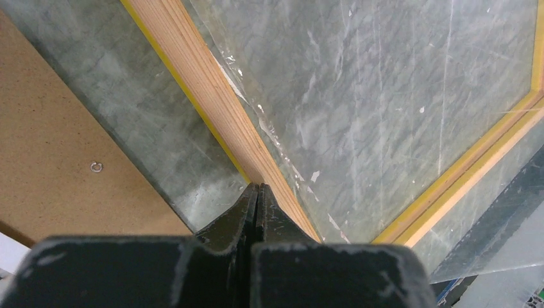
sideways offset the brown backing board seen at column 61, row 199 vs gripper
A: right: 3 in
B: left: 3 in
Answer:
B: left: 3 in
